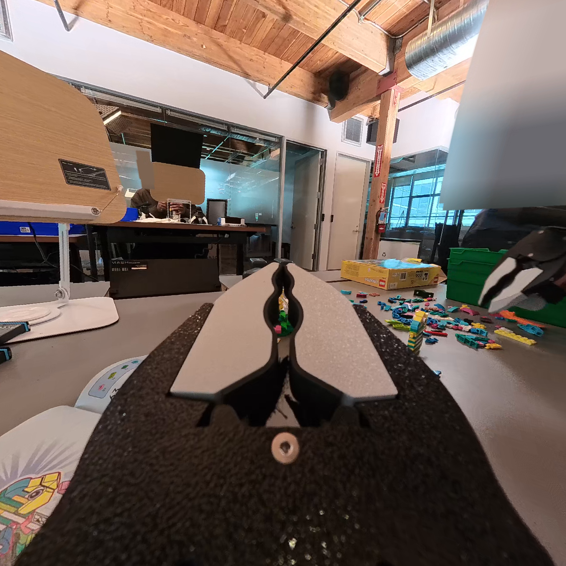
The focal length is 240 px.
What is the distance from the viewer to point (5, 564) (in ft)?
0.33

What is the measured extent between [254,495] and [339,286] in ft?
2.19

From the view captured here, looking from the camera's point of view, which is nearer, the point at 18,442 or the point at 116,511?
the point at 116,511

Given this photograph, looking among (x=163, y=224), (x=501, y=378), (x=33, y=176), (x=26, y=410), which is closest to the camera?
(x=26, y=410)

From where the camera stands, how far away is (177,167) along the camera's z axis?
1.53 m

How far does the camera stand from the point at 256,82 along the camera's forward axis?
12.165ft

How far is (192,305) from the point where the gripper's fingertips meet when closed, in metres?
0.37

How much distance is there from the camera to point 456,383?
0.26m

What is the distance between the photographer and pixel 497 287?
410 millimetres

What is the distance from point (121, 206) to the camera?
449 millimetres

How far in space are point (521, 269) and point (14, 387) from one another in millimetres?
678

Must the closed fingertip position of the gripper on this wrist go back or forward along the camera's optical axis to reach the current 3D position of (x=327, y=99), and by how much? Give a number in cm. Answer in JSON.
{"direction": "forward", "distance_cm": 413.6}

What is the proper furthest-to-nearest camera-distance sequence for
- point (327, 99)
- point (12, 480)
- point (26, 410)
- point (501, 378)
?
point (327, 99), point (501, 378), point (26, 410), point (12, 480)

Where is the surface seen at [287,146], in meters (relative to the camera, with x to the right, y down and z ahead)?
(0.089, -2.514, 4.360)

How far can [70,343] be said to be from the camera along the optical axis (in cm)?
29.9

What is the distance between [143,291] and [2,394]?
38.9 cm

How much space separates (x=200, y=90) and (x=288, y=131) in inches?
58.77

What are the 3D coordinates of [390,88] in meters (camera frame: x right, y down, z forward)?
(1.530, -2.772, 3.391)

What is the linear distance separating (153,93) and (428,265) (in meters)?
4.03

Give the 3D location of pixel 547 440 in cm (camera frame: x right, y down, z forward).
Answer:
(21.1, 12.6, 19.0)

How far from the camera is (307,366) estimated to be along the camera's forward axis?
0.233 ft

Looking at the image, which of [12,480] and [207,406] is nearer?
[207,406]

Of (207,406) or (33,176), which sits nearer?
(207,406)

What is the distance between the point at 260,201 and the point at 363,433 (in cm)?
449.1

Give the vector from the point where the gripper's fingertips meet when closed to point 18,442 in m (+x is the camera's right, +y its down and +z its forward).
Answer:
(-0.165, 0.109, 0.004)

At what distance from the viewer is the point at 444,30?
220.3 cm

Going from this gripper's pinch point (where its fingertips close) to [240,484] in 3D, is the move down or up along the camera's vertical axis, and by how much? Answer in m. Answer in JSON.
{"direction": "down", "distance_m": 0.047}
